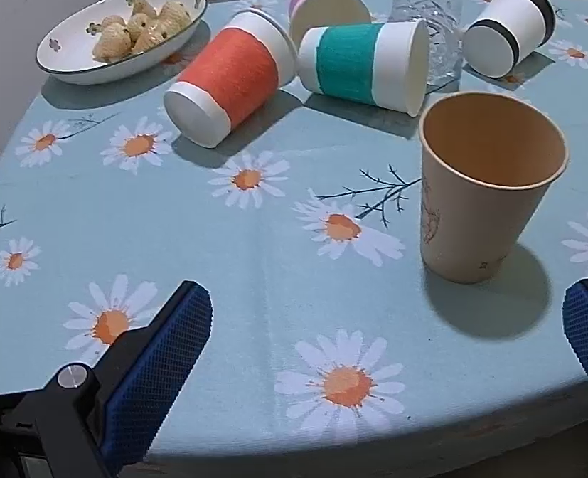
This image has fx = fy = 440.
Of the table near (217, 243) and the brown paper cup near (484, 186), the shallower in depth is the brown paper cup.
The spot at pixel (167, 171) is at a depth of 31.3 cm.
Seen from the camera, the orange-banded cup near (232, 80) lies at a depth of 29.1 cm.
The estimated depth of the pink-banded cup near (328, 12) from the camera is 33.7 cm.
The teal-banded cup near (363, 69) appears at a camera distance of 29.6 cm.
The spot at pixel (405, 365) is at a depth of 20.8 cm.
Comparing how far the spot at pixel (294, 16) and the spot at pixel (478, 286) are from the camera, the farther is the spot at pixel (294, 16).
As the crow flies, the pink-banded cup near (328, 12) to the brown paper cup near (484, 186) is 24.9 cm.
